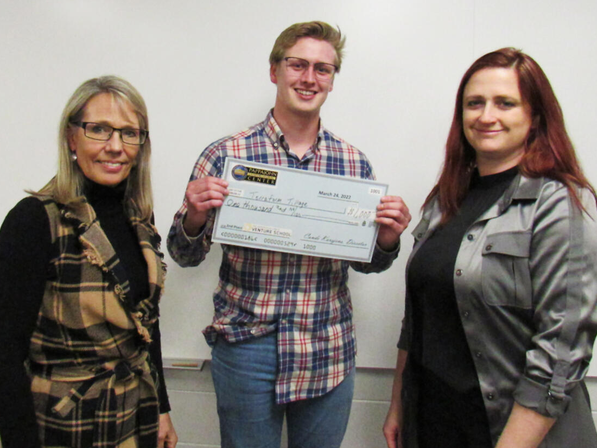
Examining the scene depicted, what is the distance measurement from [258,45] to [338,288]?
94 centimetres

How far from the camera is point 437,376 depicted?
102 centimetres

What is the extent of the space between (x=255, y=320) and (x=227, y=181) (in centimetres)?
40

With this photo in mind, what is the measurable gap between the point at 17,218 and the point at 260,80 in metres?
0.96

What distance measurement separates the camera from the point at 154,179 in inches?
61.8

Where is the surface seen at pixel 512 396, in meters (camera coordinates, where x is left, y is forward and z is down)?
(-0.49, 0.91, 0.39)

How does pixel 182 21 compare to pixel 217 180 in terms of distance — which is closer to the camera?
pixel 217 180

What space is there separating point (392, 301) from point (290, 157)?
0.76 m

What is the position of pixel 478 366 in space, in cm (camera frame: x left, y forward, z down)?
(-42, 93, 33)

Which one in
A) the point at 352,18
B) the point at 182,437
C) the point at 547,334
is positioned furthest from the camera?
the point at 182,437

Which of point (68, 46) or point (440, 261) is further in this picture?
point (68, 46)

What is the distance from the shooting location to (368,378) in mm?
1665

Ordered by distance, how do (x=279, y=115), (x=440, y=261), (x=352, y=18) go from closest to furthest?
(x=440, y=261)
(x=279, y=115)
(x=352, y=18)

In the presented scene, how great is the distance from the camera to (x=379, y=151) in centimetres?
153

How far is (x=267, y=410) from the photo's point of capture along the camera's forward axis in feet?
3.87

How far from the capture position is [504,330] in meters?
0.91

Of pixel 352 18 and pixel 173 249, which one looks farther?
pixel 352 18

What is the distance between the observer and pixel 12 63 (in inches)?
60.6

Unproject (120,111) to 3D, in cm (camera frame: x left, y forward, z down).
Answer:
(44, 99, -28)

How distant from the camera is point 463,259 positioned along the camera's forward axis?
95cm

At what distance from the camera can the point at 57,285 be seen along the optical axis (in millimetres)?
901

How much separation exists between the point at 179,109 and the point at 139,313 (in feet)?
2.81

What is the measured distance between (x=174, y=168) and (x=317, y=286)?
2.54 ft
